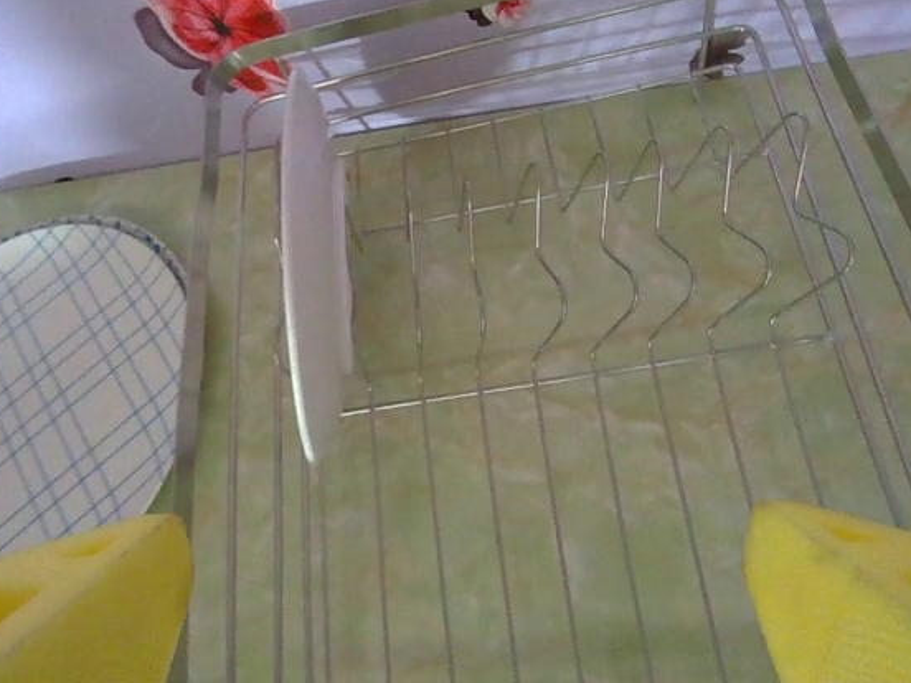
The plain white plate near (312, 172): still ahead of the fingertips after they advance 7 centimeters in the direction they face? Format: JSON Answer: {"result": true}
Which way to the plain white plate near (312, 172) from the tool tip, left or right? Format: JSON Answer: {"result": "left"}
